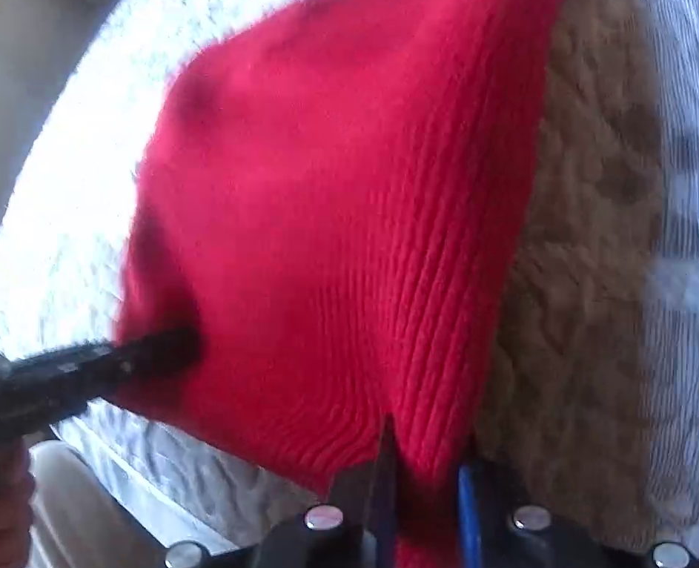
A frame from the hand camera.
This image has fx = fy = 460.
[request] From where this photo was taken, how far away is pixel column 261, row 93?
[1] 340 mm
[2] 522 mm
[3] 222 mm
[reply] 3
[request] How far off is pixel column 88, row 242 from pixel column 158, row 245?
[1] 170 mm
[2] 344 mm
[reply] 1
[request] does the camera sit more than 90 mm from pixel column 577, row 119
[1] Yes
[2] No
[reply] 1
[request] Estimate depth: pixel column 294, row 477.
[1] 158 mm
[2] 83 mm
[reply] 1
[request] delta depth pixel column 88, row 242 vs pixel column 209, row 101?
[1] 145 mm
[2] 101 mm
[reply] 2
[request] Find the depth of pixel column 595, row 408.
[1] 201 mm
[2] 79 mm
[3] 126 mm
[4] 320 mm
[reply] 3
